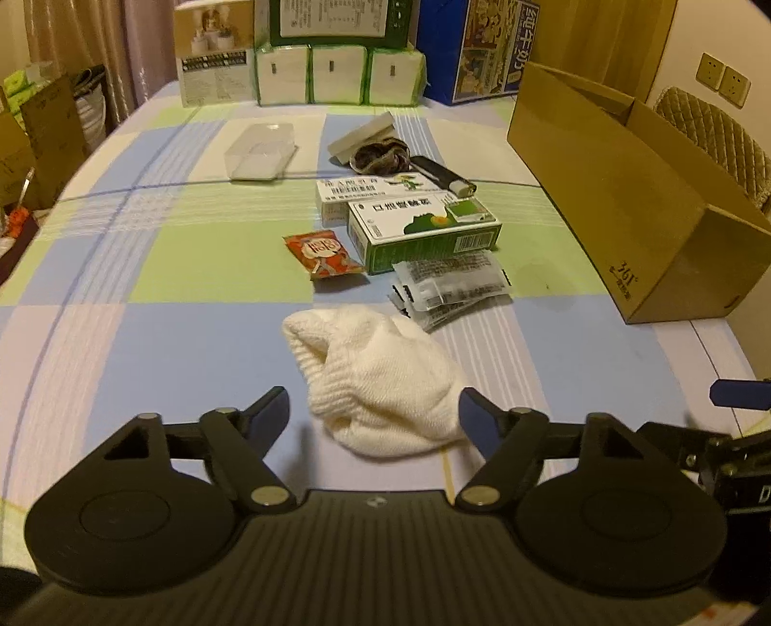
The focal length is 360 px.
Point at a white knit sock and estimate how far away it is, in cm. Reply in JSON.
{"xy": [384, 387], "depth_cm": 15.5}
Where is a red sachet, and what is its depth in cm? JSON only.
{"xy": [319, 251], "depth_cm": 25.6}
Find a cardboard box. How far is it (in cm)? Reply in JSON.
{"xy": [673, 238], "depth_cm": 19.6}
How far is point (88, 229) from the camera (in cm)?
28.0
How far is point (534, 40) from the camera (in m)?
0.551
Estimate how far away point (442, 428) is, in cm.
16.7
